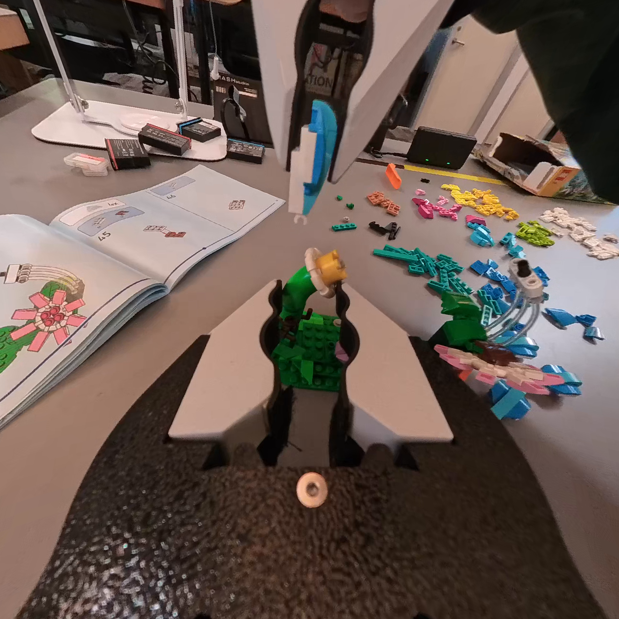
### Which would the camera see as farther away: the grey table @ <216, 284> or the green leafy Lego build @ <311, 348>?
The grey table

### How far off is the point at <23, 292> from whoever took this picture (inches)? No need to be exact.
6 inches

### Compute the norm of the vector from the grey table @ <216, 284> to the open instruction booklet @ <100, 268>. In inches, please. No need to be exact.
3 inches

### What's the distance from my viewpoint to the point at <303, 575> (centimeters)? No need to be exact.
4 centimeters

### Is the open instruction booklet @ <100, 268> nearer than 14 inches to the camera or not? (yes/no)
Yes

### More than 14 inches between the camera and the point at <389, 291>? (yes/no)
No

